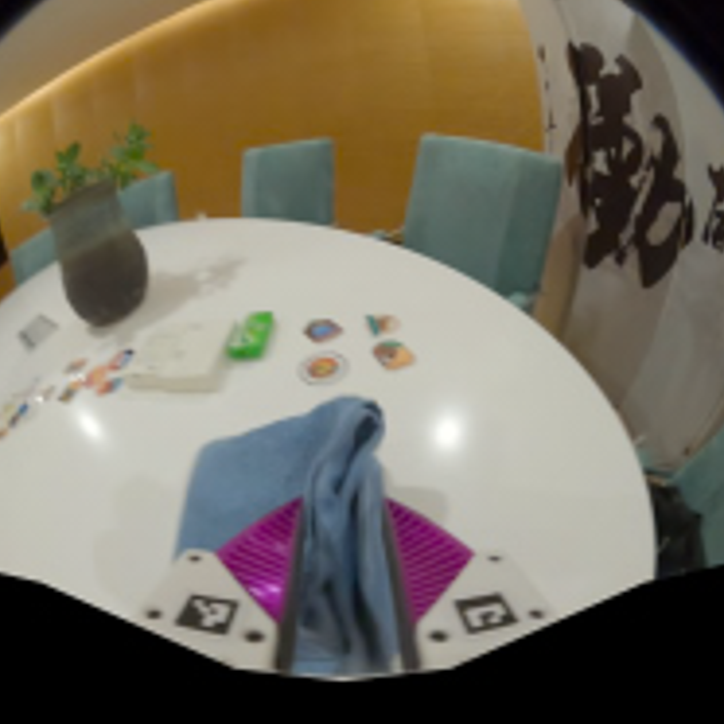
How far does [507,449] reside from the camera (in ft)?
0.983

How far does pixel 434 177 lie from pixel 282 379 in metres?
0.869

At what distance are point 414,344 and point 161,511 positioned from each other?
35.0 cm

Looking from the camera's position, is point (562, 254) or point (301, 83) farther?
point (301, 83)

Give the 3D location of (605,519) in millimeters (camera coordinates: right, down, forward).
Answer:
(226, 140, 223)

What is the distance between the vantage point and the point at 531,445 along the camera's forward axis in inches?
11.78

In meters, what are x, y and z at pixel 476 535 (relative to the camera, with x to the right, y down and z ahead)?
(0.095, 0.138, 0.238)

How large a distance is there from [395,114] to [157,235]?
5.830 feet

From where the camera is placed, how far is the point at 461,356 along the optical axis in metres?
0.408

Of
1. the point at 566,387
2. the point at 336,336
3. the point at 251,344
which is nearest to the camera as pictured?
the point at 566,387

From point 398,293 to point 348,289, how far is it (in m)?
0.084

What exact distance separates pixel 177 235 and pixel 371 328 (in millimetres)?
957

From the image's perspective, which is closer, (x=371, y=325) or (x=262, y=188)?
(x=371, y=325)

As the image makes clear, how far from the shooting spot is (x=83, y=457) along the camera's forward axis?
30.4 centimetres

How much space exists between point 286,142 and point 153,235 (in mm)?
1707

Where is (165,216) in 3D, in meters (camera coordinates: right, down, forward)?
(-1.009, -0.775, 1.440)

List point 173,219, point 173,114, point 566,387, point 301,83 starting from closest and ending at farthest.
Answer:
1. point 566,387
2. point 173,219
3. point 301,83
4. point 173,114

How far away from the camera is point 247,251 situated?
0.764 meters

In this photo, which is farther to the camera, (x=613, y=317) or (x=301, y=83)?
(x=301, y=83)

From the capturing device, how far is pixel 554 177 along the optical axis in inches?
25.50

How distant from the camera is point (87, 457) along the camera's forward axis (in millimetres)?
305

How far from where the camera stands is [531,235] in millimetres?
763

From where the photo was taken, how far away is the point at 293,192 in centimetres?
128.1
